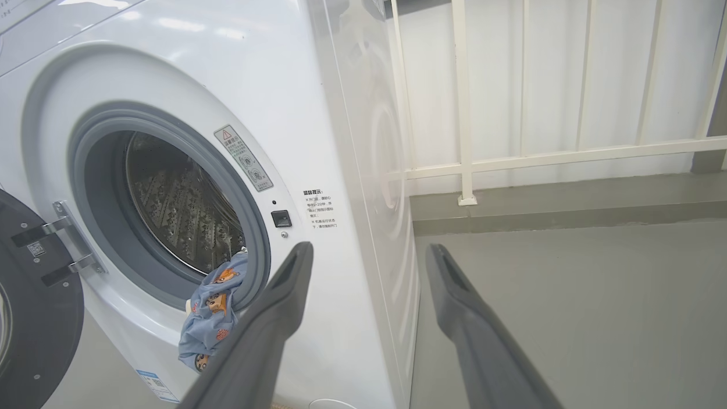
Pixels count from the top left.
**Question:** Pixel (389, 372) is how far from the camera in meters? Answer in JSON.
**Answer:** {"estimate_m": 0.407}

**Question:** Can you measure pixel (207, 217) to pixel (548, 330) in meters? Answer in JSON.
**Answer:** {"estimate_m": 0.826}

**Question:** which one closer to camera, pixel (420, 171) or pixel (207, 217)? Answer in JSON.
**Answer:** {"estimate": "pixel (207, 217)"}

**Question:** Please tell me whether pixel (381, 219) or pixel (630, 288) is farther from the camera. Answer in JSON.
**Answer:** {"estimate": "pixel (630, 288)"}

**Question:** How far away does pixel (548, 330) sit from the point where this was shot in meters? Answer in JSON.
**Answer:** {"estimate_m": 0.644}

**Question:** Tell me the distance from the viewpoint to pixel (313, 42). Measure in meters. Answer in JSON.
**Answer:** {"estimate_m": 0.253}

**Question:** Pixel (389, 372) to pixel (420, 171), how far in meters? Answer in JSON.
**Answer:** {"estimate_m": 0.911}

